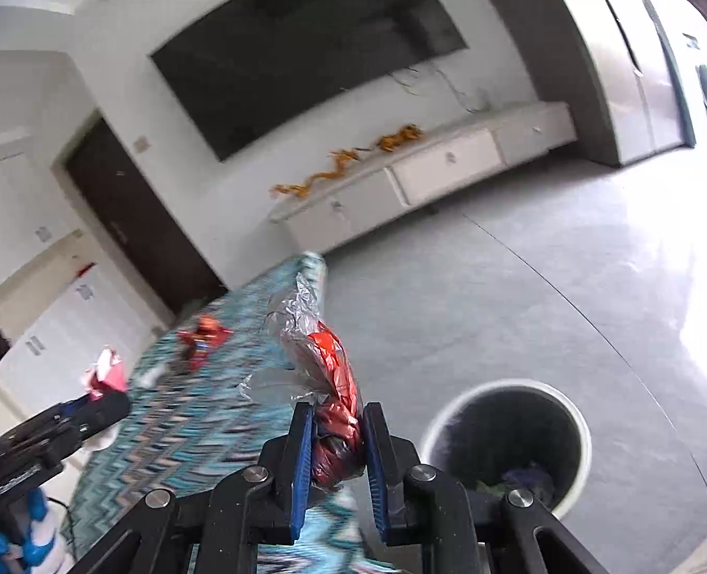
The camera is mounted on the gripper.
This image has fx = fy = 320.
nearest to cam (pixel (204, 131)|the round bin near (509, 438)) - The round bin near (509, 438)
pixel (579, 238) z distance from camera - 101 centimeters
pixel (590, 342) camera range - 68 centimeters
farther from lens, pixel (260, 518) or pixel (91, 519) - Pixel (91, 519)
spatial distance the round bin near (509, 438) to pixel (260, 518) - 54 centimeters
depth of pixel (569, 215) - 115 centimeters
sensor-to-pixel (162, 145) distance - 157 centimeters
